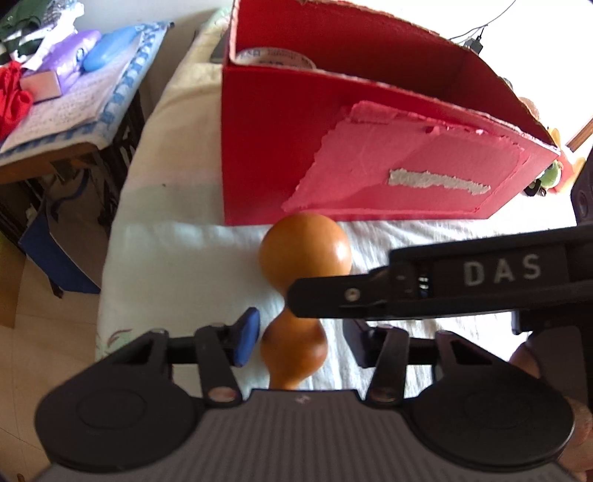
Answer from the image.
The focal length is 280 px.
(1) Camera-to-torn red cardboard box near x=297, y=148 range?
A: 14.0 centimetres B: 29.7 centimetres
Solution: A
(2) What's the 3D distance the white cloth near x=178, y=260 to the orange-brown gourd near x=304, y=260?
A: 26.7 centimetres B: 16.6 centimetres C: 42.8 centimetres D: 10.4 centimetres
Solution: D
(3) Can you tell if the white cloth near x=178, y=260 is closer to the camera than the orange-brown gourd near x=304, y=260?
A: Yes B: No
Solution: B
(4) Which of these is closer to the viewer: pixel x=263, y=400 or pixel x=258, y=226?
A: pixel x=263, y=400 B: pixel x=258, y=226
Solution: A
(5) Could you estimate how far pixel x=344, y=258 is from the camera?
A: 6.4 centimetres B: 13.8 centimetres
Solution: B
